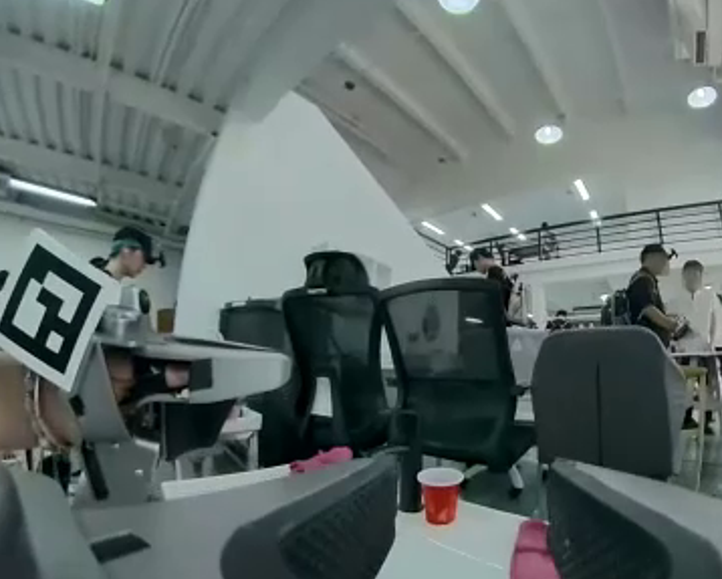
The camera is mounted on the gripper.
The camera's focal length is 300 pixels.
The surface at (648, 188) is how far from the camera (m)?
3.72
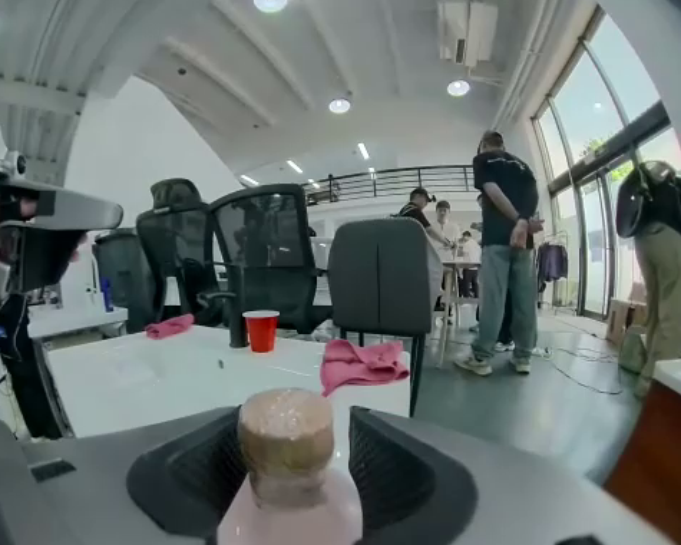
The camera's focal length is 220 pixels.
The surface at (496, 253) is how far from the camera (m)?
1.27
